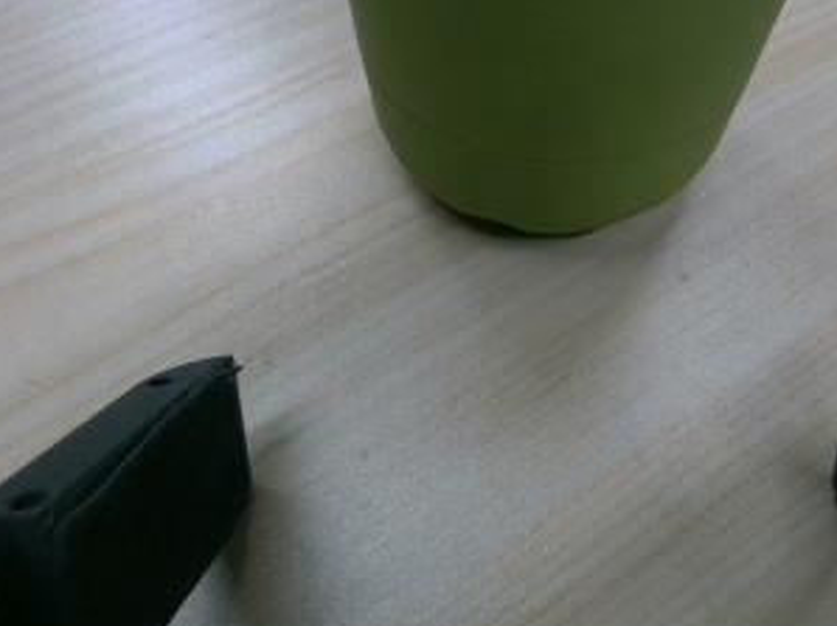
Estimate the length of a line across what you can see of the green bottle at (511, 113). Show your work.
Actual span ≈ 6.0 cm
Edges: (377, 113), (728, 113)
Apparent span = 728 - 377 = 351 px
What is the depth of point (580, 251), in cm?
11.8
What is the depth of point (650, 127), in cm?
9.2
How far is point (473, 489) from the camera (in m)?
0.10
